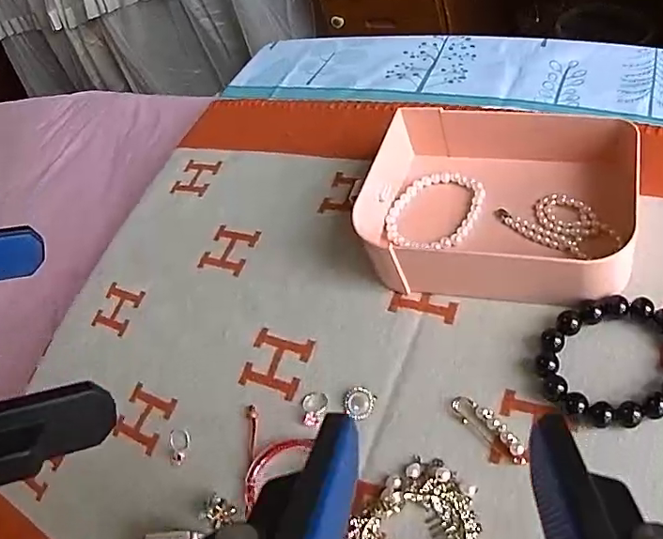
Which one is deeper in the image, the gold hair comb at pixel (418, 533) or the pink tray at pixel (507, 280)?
pink tray
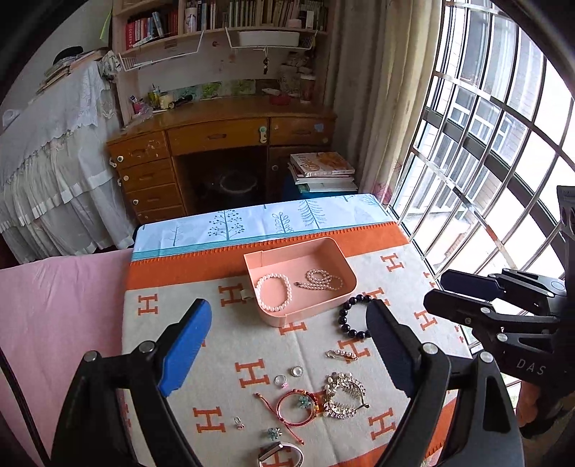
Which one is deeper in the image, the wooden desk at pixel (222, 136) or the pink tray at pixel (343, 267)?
wooden desk
